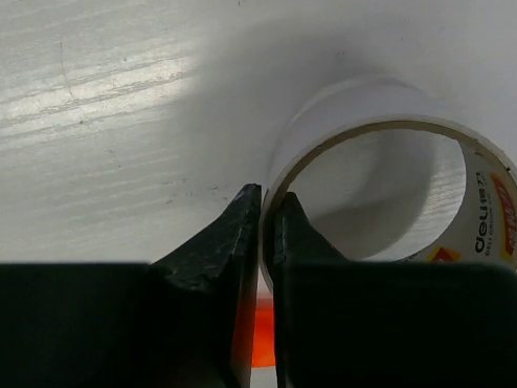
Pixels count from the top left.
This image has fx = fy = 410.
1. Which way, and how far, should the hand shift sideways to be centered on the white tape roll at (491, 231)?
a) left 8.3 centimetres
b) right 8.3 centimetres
b
